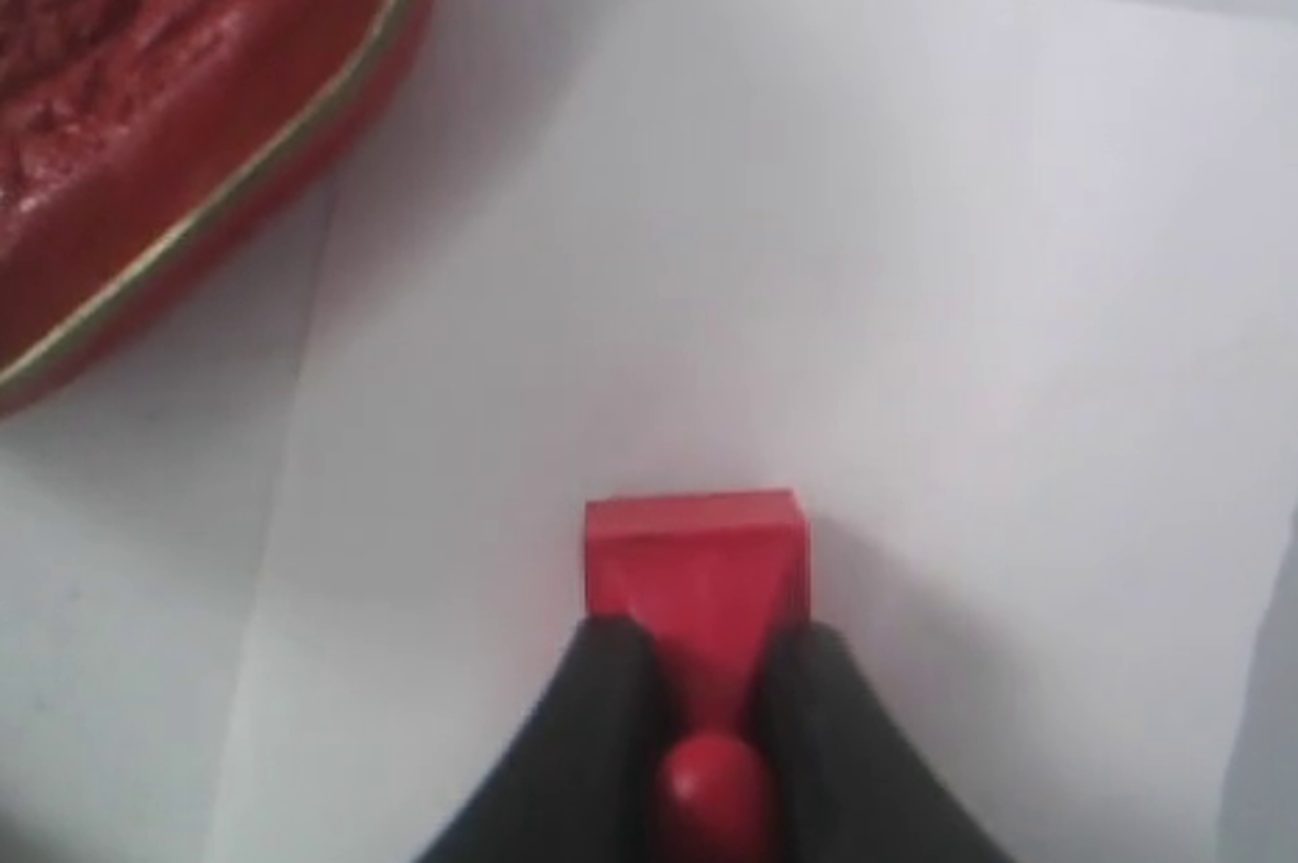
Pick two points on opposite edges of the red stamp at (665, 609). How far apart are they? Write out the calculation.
Real size ≈ 1.9 cm
Endpoints: (589, 609), (806, 609)
Size in pixels = 806 - 589 = 217 px
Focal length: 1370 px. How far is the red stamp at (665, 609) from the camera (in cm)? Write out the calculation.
Depth = focal length × real size / size in pixels = 1370 × 1.9 / 217 = 12.0 cm
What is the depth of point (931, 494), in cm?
15.4
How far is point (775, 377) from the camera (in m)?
0.152
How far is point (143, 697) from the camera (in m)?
0.147
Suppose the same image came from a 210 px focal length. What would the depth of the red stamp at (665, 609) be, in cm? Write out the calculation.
Depth = focal length × real size / size in pixels = 210 × 1.9 / 217 = 1.8 cm
